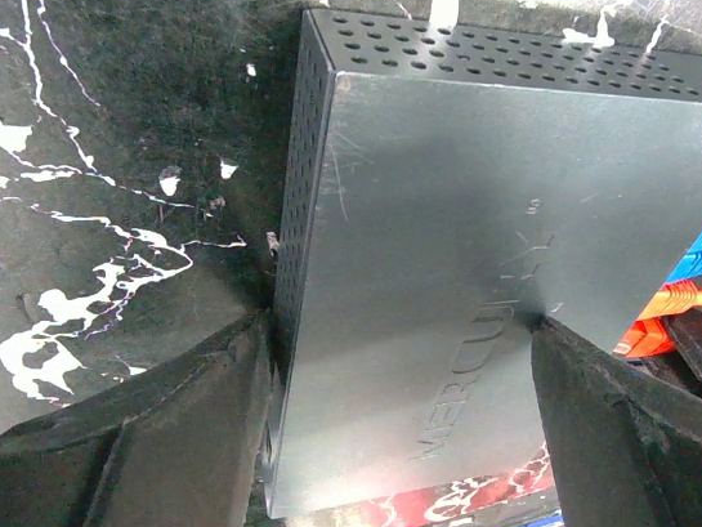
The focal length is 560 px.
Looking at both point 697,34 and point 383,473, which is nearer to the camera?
point 697,34

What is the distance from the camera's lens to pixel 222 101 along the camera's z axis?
10.8 centimetres

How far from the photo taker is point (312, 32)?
0.09 meters

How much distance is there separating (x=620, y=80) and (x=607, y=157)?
0.01 meters

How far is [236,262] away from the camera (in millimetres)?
139

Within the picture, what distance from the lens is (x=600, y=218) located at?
117mm

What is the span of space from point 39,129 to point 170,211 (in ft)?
0.09

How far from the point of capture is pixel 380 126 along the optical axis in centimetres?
9.0

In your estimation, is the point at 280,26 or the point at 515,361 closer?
the point at 280,26

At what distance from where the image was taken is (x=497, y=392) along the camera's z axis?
161 mm

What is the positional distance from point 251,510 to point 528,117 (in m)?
0.21

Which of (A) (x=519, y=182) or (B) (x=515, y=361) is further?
(B) (x=515, y=361)

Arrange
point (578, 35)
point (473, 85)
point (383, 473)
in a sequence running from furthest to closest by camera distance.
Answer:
point (383, 473)
point (578, 35)
point (473, 85)

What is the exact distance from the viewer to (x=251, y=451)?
0.13 meters

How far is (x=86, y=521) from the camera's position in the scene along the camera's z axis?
2.57 inches

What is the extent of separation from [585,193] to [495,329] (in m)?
0.04

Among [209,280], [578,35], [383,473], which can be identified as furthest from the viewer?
[383,473]

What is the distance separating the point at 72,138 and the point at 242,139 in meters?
0.03

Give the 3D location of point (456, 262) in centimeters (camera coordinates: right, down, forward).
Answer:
(2.3, 0.0, 11.7)

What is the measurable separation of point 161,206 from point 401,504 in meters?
0.21

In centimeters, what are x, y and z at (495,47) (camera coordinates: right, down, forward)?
(2.7, -4.0, 10.1)

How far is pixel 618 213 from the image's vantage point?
0.384 ft

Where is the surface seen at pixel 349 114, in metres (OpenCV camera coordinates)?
(0.000, -0.023, 0.087)
